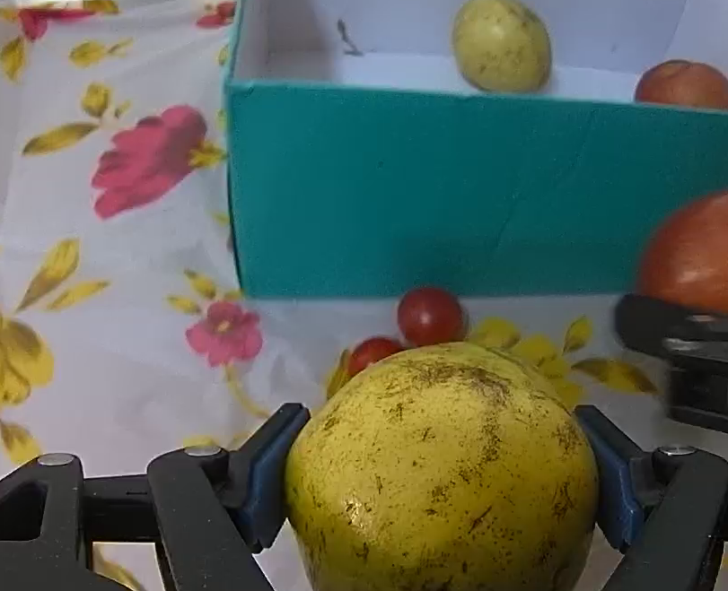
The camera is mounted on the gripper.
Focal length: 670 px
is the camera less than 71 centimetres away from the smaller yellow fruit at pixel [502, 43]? Yes.
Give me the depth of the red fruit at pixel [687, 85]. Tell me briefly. 33.4 centimetres, roughly.
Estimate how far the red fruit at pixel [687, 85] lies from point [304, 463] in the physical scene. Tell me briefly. 32.9 centimetres or so.
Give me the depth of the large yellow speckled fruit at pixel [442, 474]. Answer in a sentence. That's 9.8 centimetres.
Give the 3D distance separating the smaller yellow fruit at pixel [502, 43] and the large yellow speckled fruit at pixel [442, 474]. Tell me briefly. About 32.0 centimetres.
